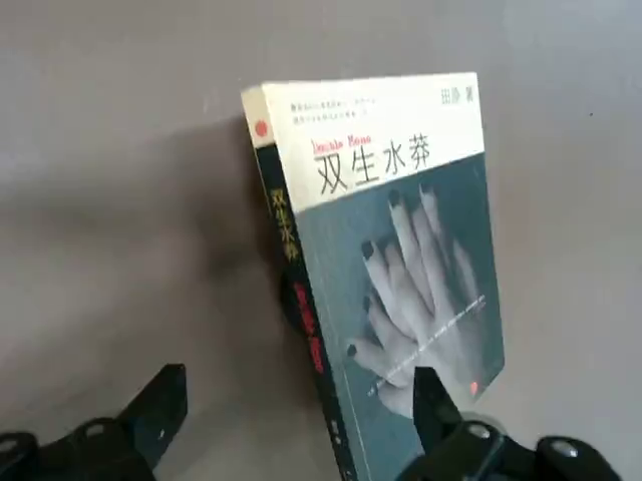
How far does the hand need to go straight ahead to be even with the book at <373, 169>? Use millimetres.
43 millimetres

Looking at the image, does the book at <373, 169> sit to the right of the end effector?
yes

